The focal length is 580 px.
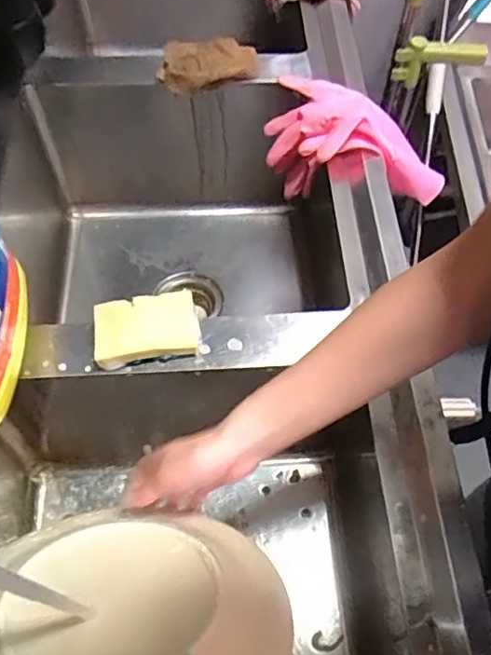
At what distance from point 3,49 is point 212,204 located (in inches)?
15.34

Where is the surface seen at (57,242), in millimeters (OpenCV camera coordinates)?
(-343, -154, 1104)

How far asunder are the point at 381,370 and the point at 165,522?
9.10 inches

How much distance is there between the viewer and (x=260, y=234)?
1.04m

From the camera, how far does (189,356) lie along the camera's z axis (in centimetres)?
61.9

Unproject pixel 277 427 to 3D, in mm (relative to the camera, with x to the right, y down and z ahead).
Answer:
(26, 81, 469)

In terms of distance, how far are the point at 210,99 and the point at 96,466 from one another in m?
0.58

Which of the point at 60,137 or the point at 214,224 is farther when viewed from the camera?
the point at 214,224

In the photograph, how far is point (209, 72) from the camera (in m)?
0.85

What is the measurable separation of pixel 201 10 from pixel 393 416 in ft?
4.08

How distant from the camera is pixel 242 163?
103.3 cm

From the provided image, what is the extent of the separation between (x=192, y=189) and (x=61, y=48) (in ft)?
2.07

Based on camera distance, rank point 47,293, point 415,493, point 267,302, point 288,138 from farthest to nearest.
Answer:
point 47,293
point 267,302
point 288,138
point 415,493

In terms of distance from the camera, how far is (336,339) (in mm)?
460

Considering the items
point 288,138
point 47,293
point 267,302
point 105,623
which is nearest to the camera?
point 105,623

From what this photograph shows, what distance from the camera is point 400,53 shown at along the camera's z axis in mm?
923

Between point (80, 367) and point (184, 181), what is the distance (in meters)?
0.53

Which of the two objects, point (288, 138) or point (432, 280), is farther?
point (288, 138)

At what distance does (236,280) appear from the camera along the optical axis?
3.313 ft

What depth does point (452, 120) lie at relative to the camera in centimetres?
112.1

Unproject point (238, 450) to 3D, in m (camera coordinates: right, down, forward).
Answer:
(-0.006, 0.100, 0.470)

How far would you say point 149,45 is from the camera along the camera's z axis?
1.43 metres
